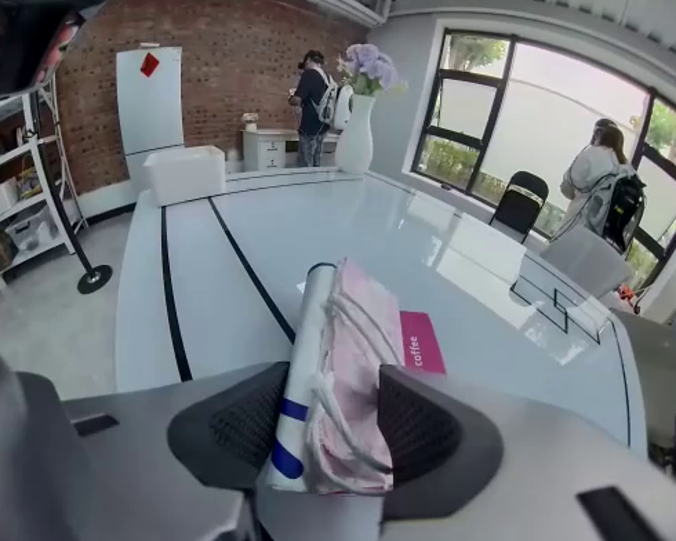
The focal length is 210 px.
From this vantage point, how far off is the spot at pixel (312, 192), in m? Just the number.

0.373

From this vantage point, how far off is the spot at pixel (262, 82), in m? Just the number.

1.877

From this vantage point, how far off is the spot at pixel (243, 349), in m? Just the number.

0.130

